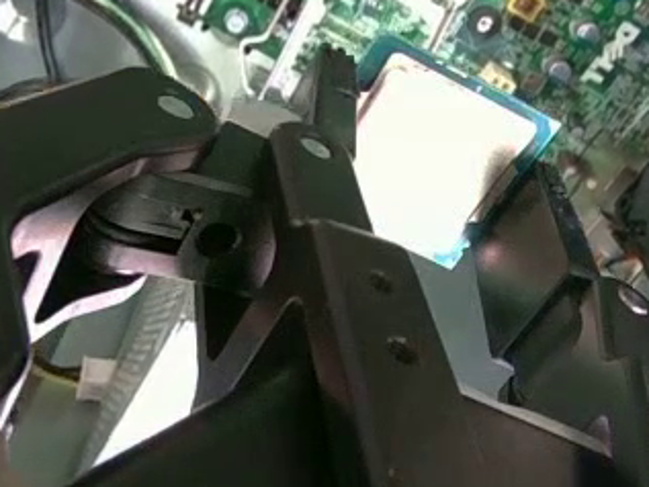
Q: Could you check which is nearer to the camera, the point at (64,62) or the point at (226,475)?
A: The point at (226,475).
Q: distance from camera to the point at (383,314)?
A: Roughly 8.4 cm.
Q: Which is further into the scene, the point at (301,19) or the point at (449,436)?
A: The point at (301,19) sits farther back.
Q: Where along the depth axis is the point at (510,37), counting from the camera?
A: It's 28.4 cm away.
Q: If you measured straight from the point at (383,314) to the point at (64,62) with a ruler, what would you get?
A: approx 25.7 cm
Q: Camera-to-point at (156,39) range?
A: Maybe 29.1 cm.
